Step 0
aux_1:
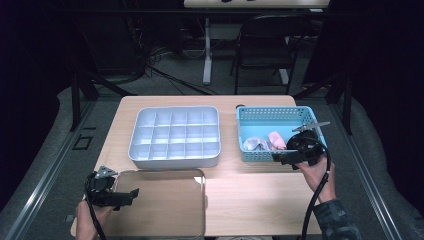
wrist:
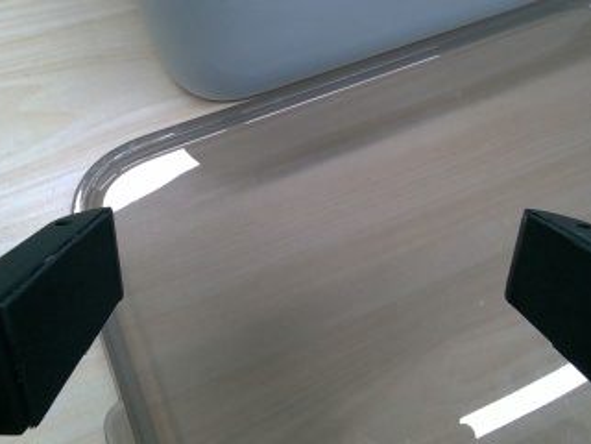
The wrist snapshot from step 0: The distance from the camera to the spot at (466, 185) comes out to 18.4 cm.
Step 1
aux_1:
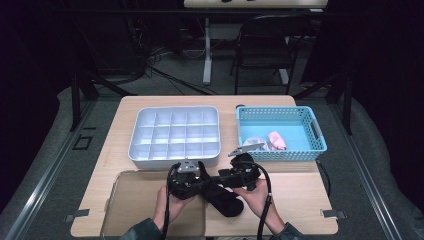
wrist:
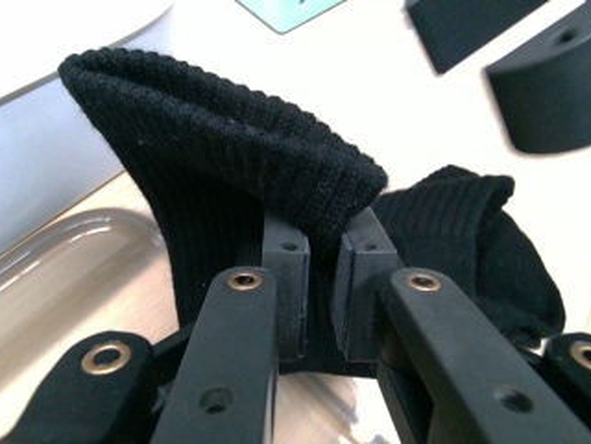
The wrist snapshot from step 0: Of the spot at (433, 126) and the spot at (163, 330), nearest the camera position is the spot at (163, 330).
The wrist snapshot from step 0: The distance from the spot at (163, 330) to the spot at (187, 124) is 9.1 cm.
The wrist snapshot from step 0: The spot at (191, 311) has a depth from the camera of 15.7 cm.
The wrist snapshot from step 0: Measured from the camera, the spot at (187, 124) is 18.3 cm away.
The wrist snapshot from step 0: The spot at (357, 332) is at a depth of 15.9 cm.
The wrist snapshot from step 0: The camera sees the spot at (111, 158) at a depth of 17.5 cm.
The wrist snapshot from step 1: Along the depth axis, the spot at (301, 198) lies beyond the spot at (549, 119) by 2.4 cm.
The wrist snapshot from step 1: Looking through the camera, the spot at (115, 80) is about 7.9 cm away.
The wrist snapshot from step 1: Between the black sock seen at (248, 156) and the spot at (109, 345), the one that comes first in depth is the spot at (109, 345).
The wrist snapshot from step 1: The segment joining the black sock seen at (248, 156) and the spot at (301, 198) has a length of 1.5 cm.
